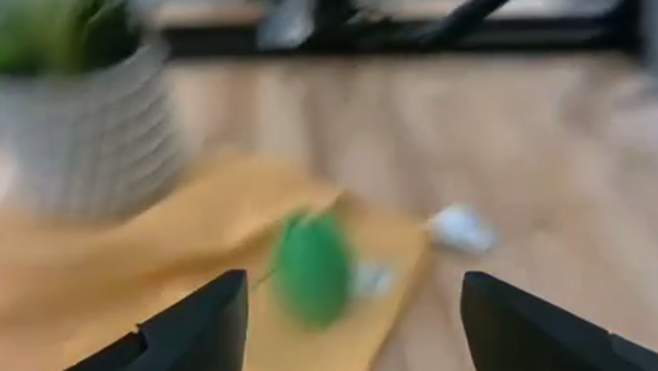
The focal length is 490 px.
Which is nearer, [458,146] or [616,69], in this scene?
[458,146]

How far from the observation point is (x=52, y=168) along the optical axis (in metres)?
0.35

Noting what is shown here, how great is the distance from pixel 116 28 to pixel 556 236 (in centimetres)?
36.5

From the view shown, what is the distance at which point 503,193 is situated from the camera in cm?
43.6

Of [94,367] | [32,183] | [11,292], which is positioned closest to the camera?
[94,367]

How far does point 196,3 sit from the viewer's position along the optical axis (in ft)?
2.17

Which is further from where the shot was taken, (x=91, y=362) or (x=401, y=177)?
(x=401, y=177)

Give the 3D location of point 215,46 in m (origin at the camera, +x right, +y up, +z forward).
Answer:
(-0.134, 0.162, 0.577)

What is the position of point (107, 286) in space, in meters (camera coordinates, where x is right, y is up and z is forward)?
(-0.148, -0.067, 0.318)

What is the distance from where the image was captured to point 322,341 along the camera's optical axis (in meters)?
0.32

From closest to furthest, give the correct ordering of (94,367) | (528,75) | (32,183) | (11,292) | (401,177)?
1. (94,367)
2. (11,292)
3. (32,183)
4. (401,177)
5. (528,75)

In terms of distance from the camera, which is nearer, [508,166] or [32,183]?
[32,183]

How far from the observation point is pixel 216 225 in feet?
1.16

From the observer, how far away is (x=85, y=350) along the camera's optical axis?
296 mm

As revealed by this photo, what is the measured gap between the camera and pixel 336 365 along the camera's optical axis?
303 millimetres

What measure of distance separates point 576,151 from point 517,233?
0.14 m

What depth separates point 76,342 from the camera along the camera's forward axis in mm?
298

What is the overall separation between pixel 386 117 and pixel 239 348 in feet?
1.43

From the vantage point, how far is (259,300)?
1.105ft

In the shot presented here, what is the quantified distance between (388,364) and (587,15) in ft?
1.83

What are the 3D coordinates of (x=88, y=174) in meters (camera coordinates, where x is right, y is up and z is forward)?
(-0.176, 0.008, 0.354)

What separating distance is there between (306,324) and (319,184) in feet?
0.40

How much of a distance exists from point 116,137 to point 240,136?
15.0 cm
